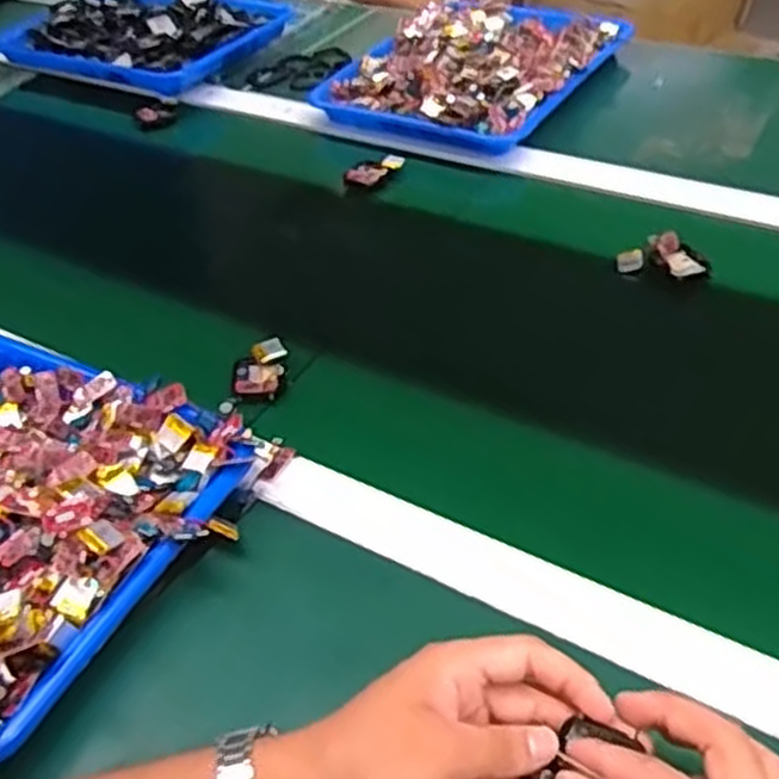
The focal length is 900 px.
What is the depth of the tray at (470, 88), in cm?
96.7
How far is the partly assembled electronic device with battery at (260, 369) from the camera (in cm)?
65.6
